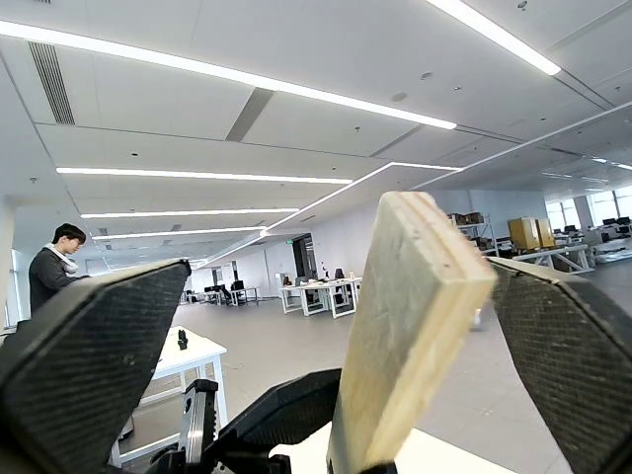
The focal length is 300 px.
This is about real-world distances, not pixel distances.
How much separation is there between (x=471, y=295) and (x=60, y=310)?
7.8cm

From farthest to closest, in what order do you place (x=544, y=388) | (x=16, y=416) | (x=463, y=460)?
(x=463, y=460), (x=544, y=388), (x=16, y=416)

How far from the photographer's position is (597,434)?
0.05m

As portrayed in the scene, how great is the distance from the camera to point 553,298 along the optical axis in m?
0.07

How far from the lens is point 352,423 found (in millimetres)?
114

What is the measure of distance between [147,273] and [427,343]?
6.9 cm

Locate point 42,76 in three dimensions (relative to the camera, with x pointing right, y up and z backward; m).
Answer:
(-2.156, 1.311, -2.225)

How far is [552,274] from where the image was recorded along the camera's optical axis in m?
0.07

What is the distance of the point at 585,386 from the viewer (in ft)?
0.19

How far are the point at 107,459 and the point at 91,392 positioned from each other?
0.03 metres

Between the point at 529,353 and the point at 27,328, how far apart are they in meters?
0.10

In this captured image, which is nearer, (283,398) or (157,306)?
(157,306)

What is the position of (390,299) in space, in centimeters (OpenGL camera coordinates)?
(1.5, -1.2, -7.2)

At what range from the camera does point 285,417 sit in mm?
144

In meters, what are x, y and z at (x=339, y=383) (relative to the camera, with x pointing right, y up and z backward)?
(0.005, -0.063, -0.142)

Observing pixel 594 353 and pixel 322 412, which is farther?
pixel 322 412

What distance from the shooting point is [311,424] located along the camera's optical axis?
149 millimetres

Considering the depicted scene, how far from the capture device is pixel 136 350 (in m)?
0.07

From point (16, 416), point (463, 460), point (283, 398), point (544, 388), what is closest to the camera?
point (16, 416)

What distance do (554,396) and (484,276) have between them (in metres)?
0.03

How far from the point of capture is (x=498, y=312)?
8.7 cm
